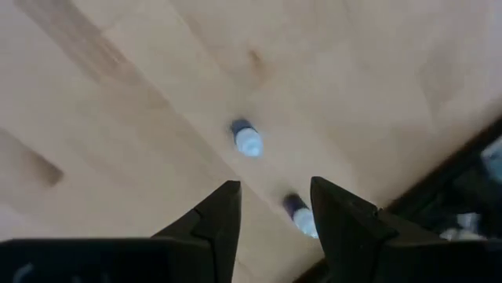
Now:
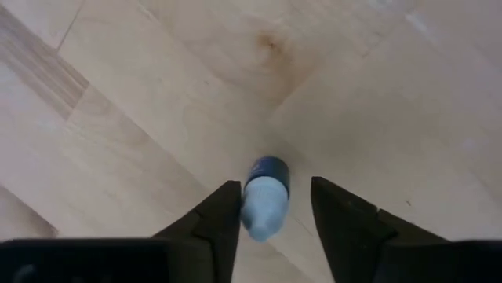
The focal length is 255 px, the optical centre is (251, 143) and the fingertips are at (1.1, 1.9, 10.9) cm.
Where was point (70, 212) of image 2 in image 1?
[82, 157]
